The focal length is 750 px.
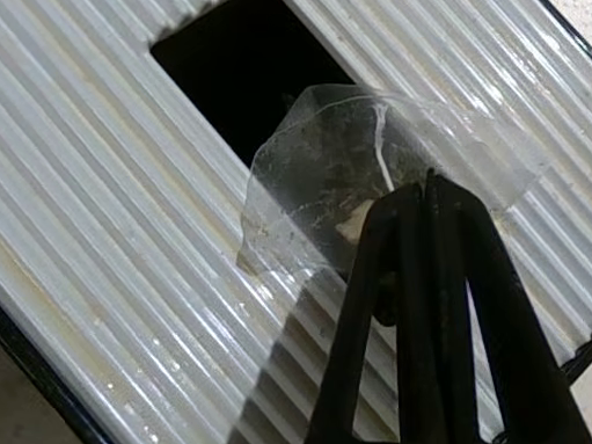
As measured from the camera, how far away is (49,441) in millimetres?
257

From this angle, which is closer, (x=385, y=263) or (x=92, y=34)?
(x=385, y=263)

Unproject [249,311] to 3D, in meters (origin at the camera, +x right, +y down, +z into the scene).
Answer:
(-0.008, 0.016, 0.131)

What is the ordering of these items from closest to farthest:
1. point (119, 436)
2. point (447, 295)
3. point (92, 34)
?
1. point (447, 295)
2. point (119, 436)
3. point (92, 34)

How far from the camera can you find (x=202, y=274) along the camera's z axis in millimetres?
131

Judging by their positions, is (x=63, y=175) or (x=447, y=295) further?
(x=63, y=175)

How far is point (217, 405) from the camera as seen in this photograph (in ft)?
0.41

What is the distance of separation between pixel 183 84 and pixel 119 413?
0.06 metres

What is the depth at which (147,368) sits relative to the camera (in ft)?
0.41

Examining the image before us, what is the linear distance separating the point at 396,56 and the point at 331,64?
0.01 meters

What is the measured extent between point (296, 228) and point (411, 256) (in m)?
0.03

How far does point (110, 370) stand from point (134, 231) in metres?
0.02

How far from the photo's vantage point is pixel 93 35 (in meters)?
0.14

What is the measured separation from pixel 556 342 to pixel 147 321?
76mm

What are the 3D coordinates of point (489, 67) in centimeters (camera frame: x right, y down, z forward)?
(4.1, -3.2, 15.4)

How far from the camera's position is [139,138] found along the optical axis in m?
0.14

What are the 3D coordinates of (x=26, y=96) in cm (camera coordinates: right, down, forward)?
(-4.7, -2.2, 13.6)

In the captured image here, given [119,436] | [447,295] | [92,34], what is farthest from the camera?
[92,34]

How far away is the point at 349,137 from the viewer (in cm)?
13.0

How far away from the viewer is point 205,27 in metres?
0.15

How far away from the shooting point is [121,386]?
0.406 feet

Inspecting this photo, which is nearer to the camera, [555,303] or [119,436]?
[119,436]
